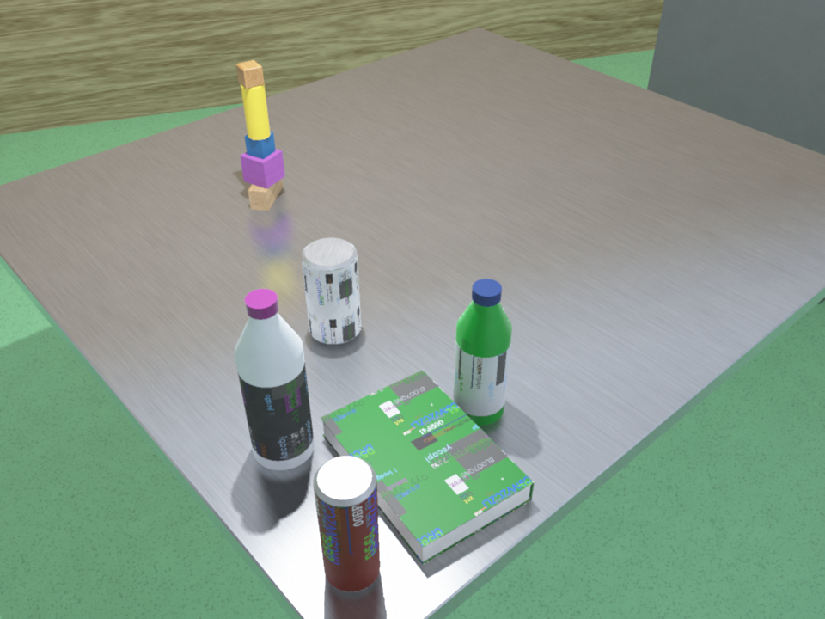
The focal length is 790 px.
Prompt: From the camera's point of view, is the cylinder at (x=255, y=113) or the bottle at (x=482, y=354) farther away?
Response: The cylinder.

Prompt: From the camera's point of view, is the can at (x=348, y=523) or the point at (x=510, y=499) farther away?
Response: The point at (x=510, y=499).

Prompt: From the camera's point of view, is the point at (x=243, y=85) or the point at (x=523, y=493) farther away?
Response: The point at (x=243, y=85).

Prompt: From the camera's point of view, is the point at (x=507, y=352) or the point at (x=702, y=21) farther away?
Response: The point at (x=702, y=21).

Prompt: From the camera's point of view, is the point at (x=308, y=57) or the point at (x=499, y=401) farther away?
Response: The point at (x=308, y=57).

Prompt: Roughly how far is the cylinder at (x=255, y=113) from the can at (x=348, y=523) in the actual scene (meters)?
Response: Roughly 0.706m.

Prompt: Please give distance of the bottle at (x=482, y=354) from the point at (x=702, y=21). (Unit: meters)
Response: Roughly 1.498m.

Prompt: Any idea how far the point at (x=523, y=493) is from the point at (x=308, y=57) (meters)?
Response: Roughly 2.484m.

